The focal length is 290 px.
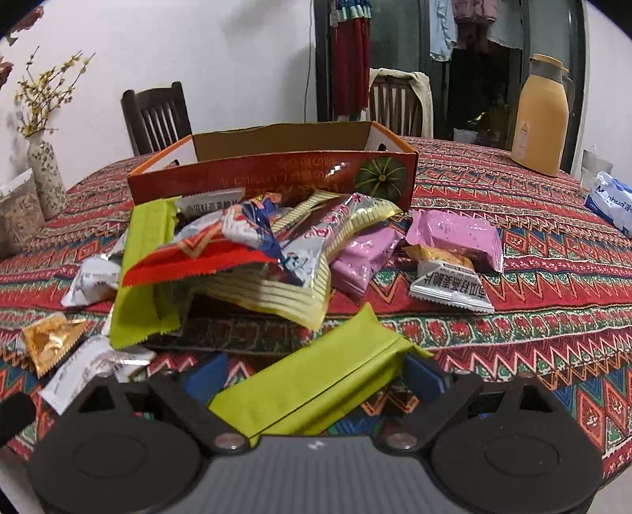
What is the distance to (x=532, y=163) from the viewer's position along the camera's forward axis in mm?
524

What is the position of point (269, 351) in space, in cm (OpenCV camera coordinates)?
(-3.0, 4.1, 17.9)

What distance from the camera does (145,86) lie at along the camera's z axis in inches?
30.91

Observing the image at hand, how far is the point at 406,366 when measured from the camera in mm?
125

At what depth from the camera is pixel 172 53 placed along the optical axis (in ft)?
2.919

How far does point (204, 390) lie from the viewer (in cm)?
10.4

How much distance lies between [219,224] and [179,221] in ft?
0.373

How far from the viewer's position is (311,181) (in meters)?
0.294

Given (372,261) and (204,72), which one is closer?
(372,261)

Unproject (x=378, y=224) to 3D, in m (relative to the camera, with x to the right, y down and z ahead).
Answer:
(0.054, -0.053, 0.251)

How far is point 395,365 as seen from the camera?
0.498ft

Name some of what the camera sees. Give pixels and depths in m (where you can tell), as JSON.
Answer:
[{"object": "open orange cardboard box", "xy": [257, 174], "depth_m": 0.285}, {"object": "blue tissue pack", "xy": [610, 201]}, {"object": "long green packet", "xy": [316, 375], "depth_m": 0.136}, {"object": "orange thermos", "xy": [541, 118], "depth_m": 0.451}]

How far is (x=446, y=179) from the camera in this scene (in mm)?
421

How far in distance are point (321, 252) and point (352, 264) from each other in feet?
0.154

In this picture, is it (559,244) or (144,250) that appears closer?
(144,250)

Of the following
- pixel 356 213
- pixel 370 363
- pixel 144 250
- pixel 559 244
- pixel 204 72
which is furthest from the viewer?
pixel 204 72

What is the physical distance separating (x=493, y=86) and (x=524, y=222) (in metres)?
4.016

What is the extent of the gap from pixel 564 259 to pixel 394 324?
24.4 cm
